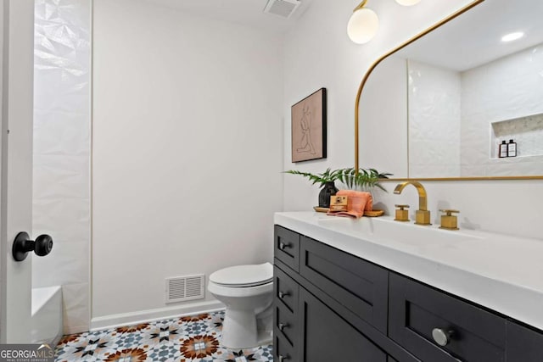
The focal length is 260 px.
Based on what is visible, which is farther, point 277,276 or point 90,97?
point 90,97

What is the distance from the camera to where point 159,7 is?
207cm

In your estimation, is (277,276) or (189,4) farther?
(189,4)

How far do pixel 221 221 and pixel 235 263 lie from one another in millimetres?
380

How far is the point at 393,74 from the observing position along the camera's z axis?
131 centimetres

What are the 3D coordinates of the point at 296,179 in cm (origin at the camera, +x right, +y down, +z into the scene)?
(21, -1, 223)

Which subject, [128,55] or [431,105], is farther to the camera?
[128,55]

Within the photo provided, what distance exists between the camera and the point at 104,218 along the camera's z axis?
76.2 inches

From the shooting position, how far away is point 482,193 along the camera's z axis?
94 cm

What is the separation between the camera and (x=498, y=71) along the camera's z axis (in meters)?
0.91

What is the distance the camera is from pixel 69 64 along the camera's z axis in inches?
72.3

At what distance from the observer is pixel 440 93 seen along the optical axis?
43.0 inches

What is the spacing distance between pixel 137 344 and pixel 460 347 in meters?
1.89

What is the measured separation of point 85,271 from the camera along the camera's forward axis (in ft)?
6.14

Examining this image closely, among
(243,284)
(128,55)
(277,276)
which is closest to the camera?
(277,276)

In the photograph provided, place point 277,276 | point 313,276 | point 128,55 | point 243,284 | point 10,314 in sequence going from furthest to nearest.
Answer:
point 128,55
point 243,284
point 277,276
point 313,276
point 10,314

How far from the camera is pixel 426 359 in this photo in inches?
23.0

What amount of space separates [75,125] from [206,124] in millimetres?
909

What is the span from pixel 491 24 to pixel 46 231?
8.55 feet

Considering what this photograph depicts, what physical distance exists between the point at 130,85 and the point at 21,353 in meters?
1.84

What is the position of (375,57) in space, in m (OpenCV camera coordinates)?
(0.56, -0.67, 1.42)

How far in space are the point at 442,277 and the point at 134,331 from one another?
6.77 feet

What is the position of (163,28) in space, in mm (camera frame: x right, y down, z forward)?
(-852, -1203, 2082)
